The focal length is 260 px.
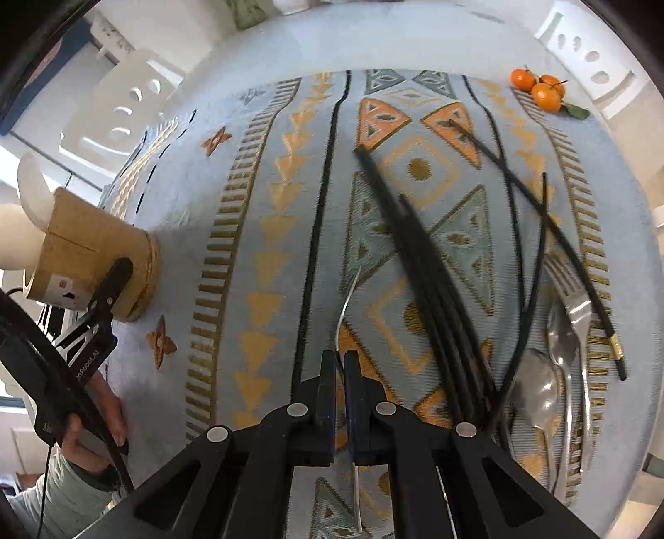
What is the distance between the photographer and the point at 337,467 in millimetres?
127

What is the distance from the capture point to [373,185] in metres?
0.158

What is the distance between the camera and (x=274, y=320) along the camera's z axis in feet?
0.508

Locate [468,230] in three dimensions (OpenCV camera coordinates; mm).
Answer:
(82, -39, 137)

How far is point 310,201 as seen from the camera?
0.544 ft

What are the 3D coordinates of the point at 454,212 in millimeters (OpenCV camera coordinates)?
(76, -51, 142)

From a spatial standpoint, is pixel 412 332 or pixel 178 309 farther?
pixel 178 309

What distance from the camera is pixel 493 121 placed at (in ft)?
0.465

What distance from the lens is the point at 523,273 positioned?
123 mm

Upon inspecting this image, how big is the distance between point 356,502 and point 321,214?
7.33 inches

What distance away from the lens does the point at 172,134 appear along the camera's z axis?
257 millimetres

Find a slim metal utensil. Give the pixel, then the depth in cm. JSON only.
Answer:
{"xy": [347, 298], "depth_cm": 14.7}

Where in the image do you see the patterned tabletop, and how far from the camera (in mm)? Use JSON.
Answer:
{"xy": [266, 199], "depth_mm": 175}

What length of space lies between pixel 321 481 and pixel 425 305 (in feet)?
0.406

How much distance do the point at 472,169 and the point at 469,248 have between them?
6.2 centimetres

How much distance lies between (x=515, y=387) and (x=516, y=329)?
0.033 m

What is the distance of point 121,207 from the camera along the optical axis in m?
0.238

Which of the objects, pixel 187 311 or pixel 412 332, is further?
pixel 187 311

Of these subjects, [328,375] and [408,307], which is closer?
[328,375]
